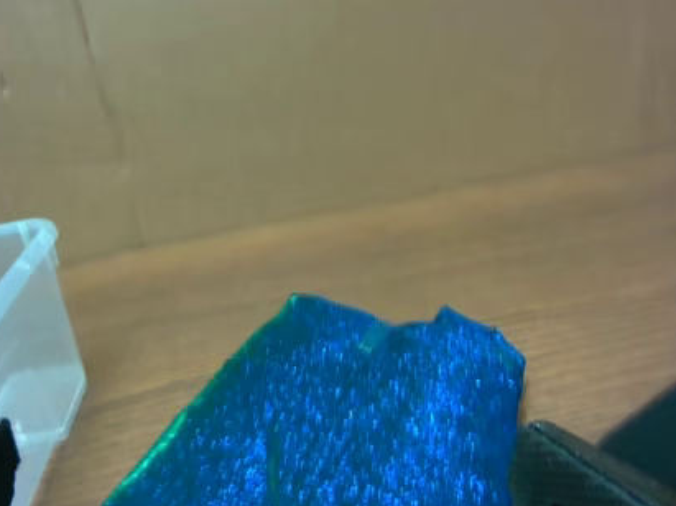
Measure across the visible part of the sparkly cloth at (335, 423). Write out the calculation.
Physical span ~ 19.7 cm
Opposite edges: (173, 423), (515, 423)
Span in pixels = 515 - 173 = 342 px
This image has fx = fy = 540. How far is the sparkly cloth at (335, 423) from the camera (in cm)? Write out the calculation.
Depth = focal length * physical span / span in pixels = 540 * 19.7 / 342 = 31.1 cm
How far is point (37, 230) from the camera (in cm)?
39.3
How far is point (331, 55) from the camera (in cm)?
58.0
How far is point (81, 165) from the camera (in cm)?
60.5
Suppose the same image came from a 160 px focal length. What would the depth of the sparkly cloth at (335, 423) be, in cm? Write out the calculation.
Depth = focal length * physical span / span in pixels = 160 * 19.7 / 342 = 9.2 cm
